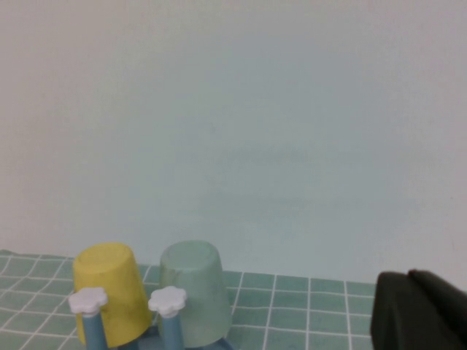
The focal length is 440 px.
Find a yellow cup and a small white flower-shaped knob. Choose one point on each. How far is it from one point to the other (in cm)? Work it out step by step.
Yellow cup: at (106, 265), depth ≈ 38.8 cm
Small white flower-shaped knob: at (168, 300), depth ≈ 33.4 cm
Offset across the image ≈ 6.4 cm
Depth offset = 38.8 − 33.4 = 5.4 cm
Distance = √(offset across the image² + depth offset²) = √(6.4² + 5.4²) = 8.4 cm
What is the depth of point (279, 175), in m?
0.525
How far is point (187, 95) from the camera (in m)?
0.517
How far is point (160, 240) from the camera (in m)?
0.612
